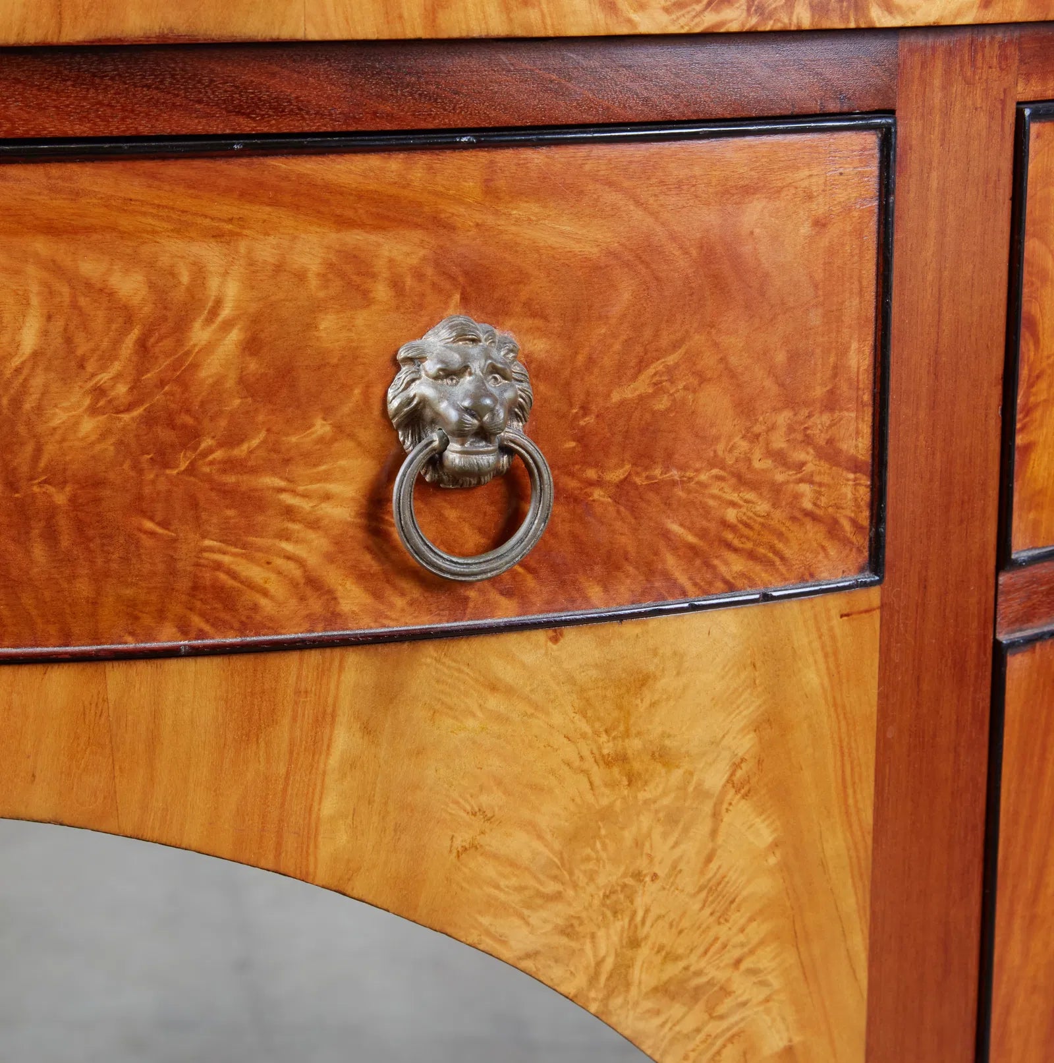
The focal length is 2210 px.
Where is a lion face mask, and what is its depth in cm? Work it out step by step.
Position in the image: (460, 399)
Edges: (458, 316), (462, 486)
Size in pixels = √((462 − 458)² + (486 − 316)²) = 170 px
Physical size ≈ 4.9 cm
Distance from the camera = focal length × physical size / size in pixels = 2210 × 4.9 / 170 = 63.7 cm
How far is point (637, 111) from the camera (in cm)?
64.0
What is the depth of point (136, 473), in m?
0.63
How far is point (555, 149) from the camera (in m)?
0.64
